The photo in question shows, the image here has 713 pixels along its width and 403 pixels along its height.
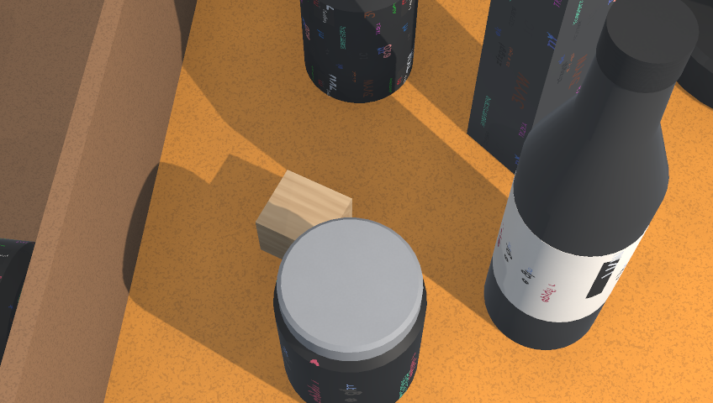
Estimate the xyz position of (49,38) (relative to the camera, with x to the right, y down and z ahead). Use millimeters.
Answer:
(-183, -97, 617)

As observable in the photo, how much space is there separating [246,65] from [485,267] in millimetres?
186

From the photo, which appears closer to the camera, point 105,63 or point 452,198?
point 105,63

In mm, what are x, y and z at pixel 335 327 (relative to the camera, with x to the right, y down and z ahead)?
(-9, 53, 432)

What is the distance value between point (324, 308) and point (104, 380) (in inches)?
5.65

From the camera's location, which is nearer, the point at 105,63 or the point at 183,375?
the point at 105,63

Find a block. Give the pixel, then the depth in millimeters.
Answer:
[298,211], 529 millimeters

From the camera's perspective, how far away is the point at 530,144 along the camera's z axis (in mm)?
416

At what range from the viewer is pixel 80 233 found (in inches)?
17.82

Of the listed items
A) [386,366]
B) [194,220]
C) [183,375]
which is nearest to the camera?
[386,366]

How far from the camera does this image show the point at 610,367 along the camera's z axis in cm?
52.5

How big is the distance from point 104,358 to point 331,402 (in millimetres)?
116

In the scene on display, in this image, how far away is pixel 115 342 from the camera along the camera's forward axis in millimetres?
527

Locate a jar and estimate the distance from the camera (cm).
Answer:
(350,312), 43.5 cm

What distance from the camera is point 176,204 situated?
56.8 centimetres

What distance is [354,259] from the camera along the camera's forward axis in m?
0.446

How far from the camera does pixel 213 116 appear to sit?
1.951ft

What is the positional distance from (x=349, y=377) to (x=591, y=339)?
0.149 m

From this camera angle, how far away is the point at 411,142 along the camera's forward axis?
58.6 centimetres
